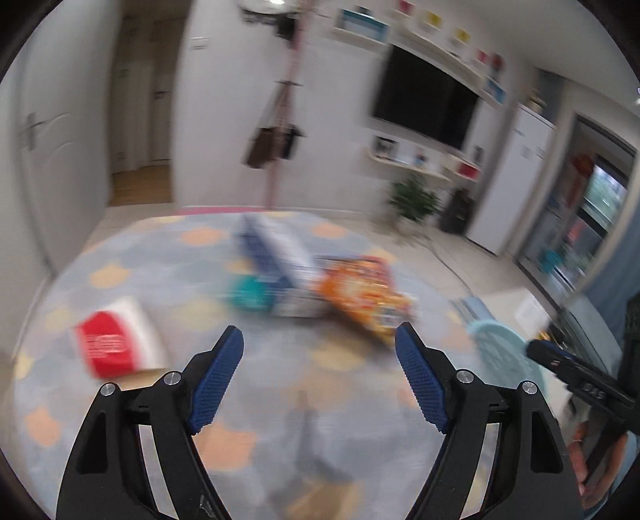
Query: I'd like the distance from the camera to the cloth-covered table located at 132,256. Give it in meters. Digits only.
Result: 0.263
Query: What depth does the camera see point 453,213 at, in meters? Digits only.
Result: 2.324
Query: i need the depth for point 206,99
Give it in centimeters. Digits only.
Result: 119.4
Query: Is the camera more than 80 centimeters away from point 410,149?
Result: yes
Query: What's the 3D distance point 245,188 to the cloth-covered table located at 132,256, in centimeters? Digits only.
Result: 156.8
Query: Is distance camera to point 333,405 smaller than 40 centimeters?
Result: yes
